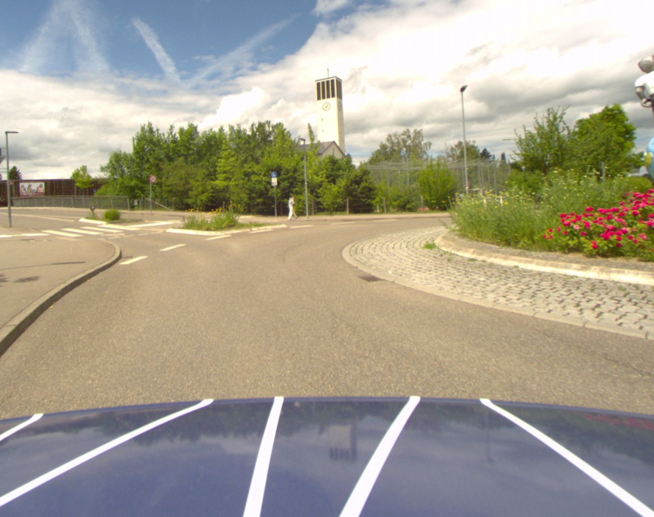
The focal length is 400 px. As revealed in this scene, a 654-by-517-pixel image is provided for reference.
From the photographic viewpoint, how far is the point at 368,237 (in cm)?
1526

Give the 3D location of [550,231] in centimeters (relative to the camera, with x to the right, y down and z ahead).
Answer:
(446, -62, 883)

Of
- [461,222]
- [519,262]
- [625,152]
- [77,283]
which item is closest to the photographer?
[77,283]

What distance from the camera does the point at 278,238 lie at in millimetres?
15559

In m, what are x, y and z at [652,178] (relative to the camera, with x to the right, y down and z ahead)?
(7.84, -2.05, 10.72)

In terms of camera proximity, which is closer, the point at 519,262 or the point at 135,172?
the point at 519,262

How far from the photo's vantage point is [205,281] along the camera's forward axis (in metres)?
8.10

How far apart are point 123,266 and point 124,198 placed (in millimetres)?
32357

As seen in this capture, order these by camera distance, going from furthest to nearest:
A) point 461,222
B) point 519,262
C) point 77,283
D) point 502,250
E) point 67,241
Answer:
1. point 67,241
2. point 461,222
3. point 502,250
4. point 519,262
5. point 77,283

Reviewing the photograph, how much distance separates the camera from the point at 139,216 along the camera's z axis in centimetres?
2826

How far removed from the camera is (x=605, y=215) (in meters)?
8.34

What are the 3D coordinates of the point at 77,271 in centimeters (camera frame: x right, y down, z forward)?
(-578, 32, 873)

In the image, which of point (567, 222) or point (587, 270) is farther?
point (567, 222)

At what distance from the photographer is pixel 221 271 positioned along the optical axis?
9.21m

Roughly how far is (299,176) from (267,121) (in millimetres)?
19051

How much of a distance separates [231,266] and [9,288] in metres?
4.54

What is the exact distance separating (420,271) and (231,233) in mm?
10490

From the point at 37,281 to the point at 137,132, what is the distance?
35.7m

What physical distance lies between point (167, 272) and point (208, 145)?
110 ft

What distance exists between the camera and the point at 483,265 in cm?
881

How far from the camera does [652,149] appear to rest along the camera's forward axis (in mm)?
10464

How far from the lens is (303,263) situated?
32.9 ft

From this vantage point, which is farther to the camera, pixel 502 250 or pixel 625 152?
pixel 625 152
